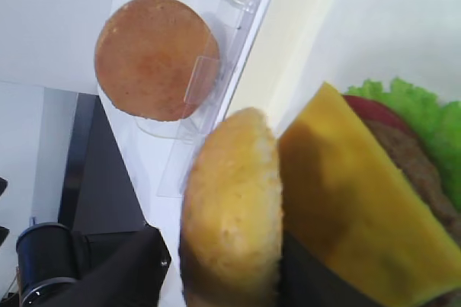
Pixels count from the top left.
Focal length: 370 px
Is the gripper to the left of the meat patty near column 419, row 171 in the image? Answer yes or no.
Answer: Yes
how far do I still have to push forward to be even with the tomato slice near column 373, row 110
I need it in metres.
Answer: 0.037 m
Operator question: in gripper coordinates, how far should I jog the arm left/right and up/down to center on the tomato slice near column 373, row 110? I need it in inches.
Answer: Right 2.4 in; up 1.5 in
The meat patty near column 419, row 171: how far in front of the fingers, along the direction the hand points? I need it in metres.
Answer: 0.009 m
